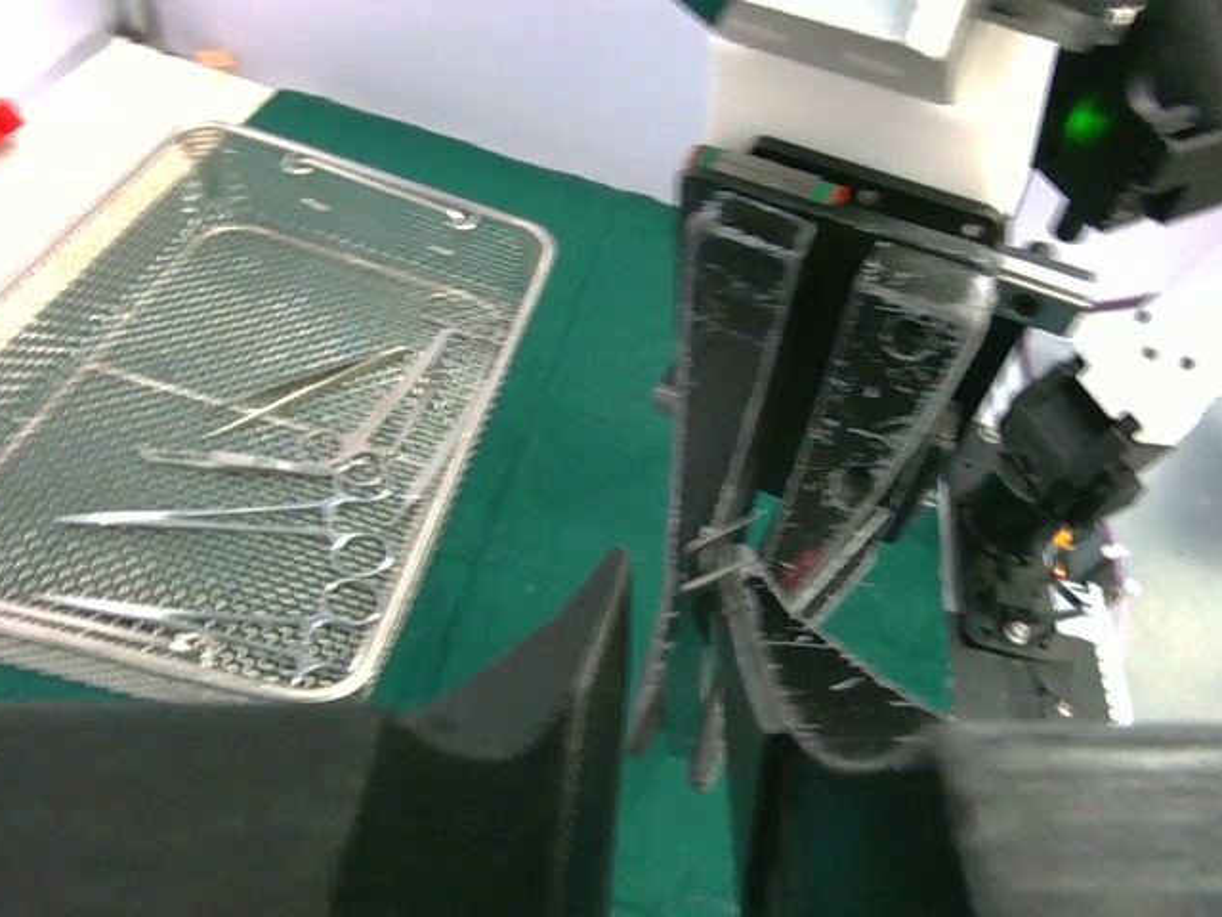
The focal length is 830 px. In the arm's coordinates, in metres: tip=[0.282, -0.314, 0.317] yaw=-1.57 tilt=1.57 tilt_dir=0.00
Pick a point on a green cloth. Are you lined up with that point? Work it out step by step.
Green cloth: pixel (562, 501)
Spot straight below the gripper: (531, 909)
Gap right in the image ≈ -0.007 m (as if seen from straight overhead; perspective puts the point's pixel right of the landing spot)
Gap up in the image ≈ 0.225 m
Image right, in the arm's axes = (cos(yaw), sin(yaw)) = (cos(-1.57), sin(-1.57)) = (0.001, -1.000)
Image up, in the arm's axes = (-sin(yaw), cos(yaw)) = (1.000, 0.001)
Move = gap right × image right + gap up × image up = -0.007 × (0.001, -1.000) + 0.225 × (1.000, 0.001) = (0.225, 0.007) m
Target = tip + move = (0.282, -0.314) + (0.225, 0.007) = (0.507, -0.307) m
Distance to move = √(0.225² + 0.007²) = 0.225 m
Lined up (within 0.02 m)? 0.225 ≥ 0.02, so no
